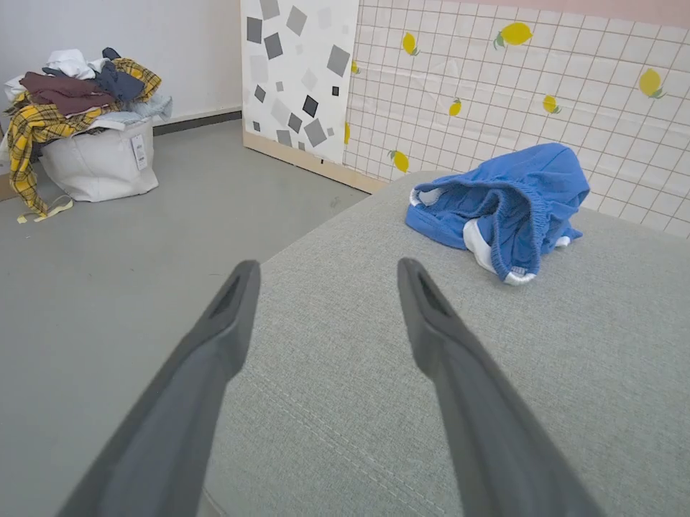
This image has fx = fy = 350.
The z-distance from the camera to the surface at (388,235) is 41 cm.
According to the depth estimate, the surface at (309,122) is 130 cm from the camera.
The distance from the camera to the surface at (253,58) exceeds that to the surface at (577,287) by 96 cm.
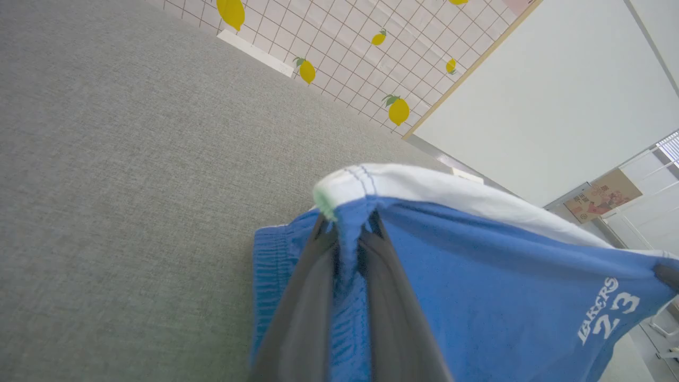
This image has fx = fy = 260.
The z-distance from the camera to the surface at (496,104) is 105 cm.
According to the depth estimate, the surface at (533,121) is 110 cm from the camera.
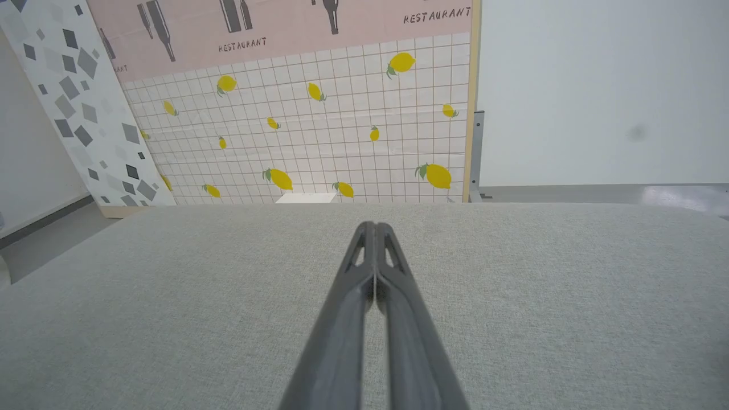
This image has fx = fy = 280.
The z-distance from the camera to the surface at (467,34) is 73 cm.
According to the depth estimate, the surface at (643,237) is 32 cm from the camera.
